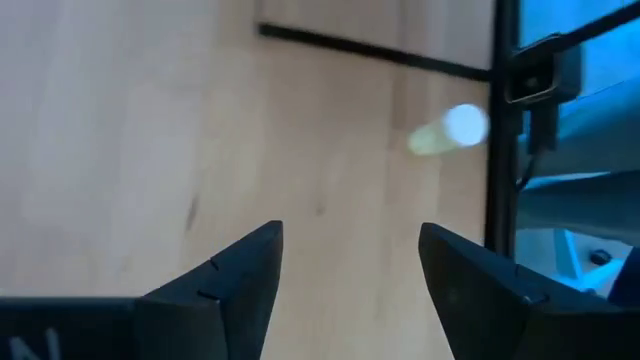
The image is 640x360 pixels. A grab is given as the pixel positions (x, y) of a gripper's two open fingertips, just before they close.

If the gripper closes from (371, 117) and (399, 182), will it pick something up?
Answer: No

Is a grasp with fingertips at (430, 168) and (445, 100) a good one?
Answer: Yes

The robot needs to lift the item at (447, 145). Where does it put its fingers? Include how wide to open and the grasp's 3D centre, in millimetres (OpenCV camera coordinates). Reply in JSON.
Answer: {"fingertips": [[428, 103], [453, 166]], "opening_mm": 48, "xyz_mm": [84, -34, 230]}

